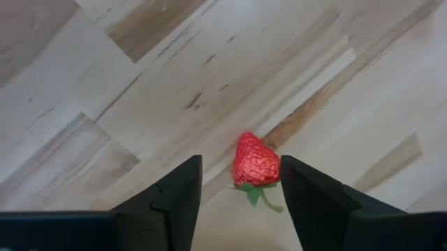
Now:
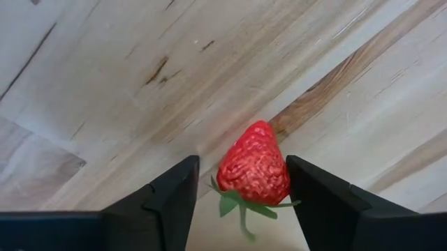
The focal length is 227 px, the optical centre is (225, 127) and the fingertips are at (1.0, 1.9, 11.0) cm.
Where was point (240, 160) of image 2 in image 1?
[241, 161]
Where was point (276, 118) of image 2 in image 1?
[267, 136]
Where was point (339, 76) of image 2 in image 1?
[308, 107]
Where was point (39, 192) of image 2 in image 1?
[104, 182]
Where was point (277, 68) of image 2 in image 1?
[266, 102]
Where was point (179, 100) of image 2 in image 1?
[205, 119]
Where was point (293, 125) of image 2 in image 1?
[280, 141]
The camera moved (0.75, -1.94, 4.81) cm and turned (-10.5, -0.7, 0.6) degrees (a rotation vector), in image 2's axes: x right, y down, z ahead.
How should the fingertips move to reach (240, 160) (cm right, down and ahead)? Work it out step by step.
In image 1: (241, 161)
Lens distortion: small
Without the rotation = (241, 161) rotated by (10.5, 0.7, -0.6) degrees = (244, 119)
Shift in y = 119 - 160 = -41 px
Pixels from centre = 119 - 127 = -8 px
Depth = (focal length * move down - pixels from centre * move ahead) / shift = (227 * (-1.94) - (-8) * 4.81) / (-41) = (-440.38 - (-38.48)) / (-41) = -401.9 / (-41) = 9.8 cm
Right of the camera = (x - centre x) * depth / focal length = (240 - 225) * 9.8 / 227 = 0.6 cm
Down from the camera = (y - centre y) * depth / focal length = (160 - 127) * 9.8 / 227 = 1.4 cm
Offset = (right, down, depth) - fingertips = (0.6, 1.4, 9.8) - (1.0, 1.9, 11.0) = (-0.4, -0.5, -1.2) cm
Between the fingers? yes
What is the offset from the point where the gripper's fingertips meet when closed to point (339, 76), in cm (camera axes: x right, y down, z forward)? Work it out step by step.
In image 1: (308, 107)
Lens distortion: small
Without the rotation = (308, 107) rotated by (10.5, 0.7, -0.6) degrees = (314, 63)
Shift in x = 314 - 339 = -25 px
Pixels from centre = 314 - 225 = 89 px
Depth = (focal length * move right - pixels from centre * move ahead) / shift = (227 * 0.75 - 89 * 4.81) / (-25) = (170.25 - 428.09) / (-25) = -257.84 / (-25) = 10.3 cm
Right of the camera = (x - centre x) * depth / focal length = (339 - 225) * 10.3 / 227 = 5.2 cm
Down from the camera = (y - centre y) * depth / focal length = (76 - 127) * 10.3 / 227 = -2.3 cm
Offset = (right, down, depth) - fingertips = (5.2, -2.3, 10.3) - (1.0, 1.9, 11.0) = (4.2, -4.2, -0.7) cm
Between the fingers? no
